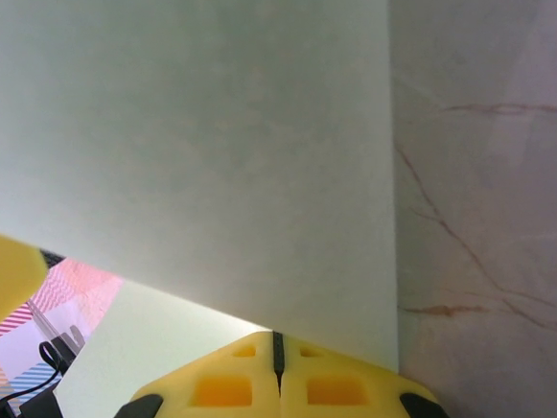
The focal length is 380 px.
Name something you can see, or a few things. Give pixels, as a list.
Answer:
- paper (183,133)

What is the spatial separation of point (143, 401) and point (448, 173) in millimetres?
58

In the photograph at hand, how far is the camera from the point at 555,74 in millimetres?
38

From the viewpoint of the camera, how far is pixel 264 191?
0.070 m

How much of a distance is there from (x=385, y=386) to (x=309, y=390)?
0.014 m

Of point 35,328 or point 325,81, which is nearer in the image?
point 325,81

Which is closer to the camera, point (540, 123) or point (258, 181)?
point (540, 123)

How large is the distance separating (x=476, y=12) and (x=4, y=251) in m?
0.089

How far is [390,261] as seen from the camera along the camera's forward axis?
61 mm

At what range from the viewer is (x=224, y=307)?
8.4 centimetres

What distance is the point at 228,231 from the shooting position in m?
0.077

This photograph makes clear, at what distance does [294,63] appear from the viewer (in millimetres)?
56

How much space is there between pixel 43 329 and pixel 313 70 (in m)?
0.653

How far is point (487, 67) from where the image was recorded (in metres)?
0.041

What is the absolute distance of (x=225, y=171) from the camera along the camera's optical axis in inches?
2.82

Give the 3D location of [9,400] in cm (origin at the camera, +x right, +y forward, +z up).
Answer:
(-29.0, 39.8, -20.6)

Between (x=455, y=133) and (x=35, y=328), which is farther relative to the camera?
(x=35, y=328)

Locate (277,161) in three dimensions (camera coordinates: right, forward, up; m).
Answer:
(0.000, 0.066, 0.008)
